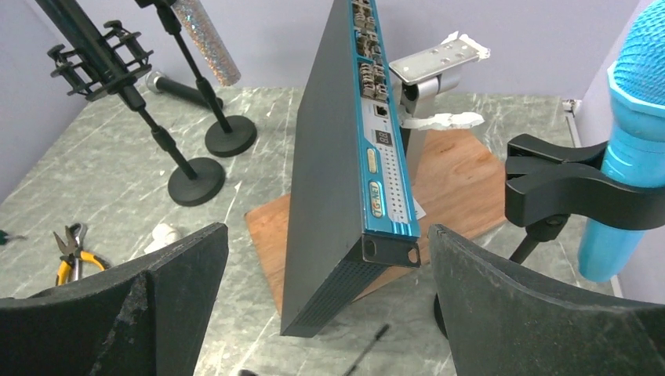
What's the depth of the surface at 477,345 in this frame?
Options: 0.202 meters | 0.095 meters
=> 0.095 meters
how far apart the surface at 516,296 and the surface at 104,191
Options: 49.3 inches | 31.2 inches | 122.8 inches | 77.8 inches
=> 31.2 inches
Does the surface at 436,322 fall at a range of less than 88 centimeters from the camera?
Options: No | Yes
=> Yes
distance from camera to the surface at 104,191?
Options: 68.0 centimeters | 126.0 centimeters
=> 68.0 centimeters
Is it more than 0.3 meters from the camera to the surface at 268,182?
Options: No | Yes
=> Yes
